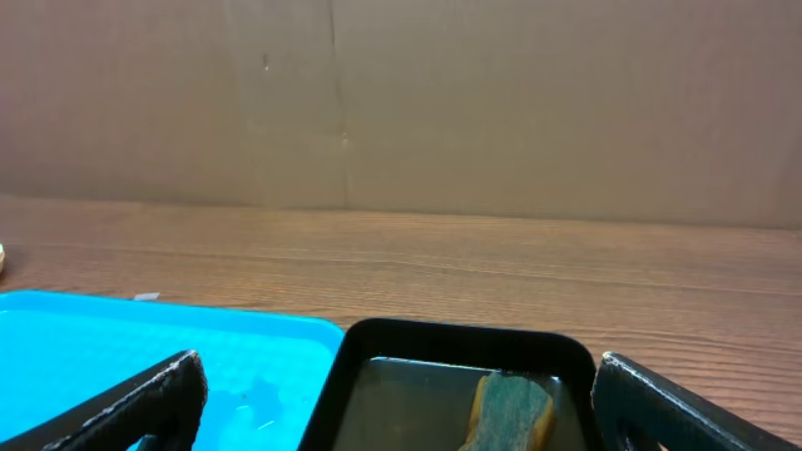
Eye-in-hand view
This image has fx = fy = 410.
Measured at the fingertips, my distance to the sponge at (510, 424) is 21.0 cm.
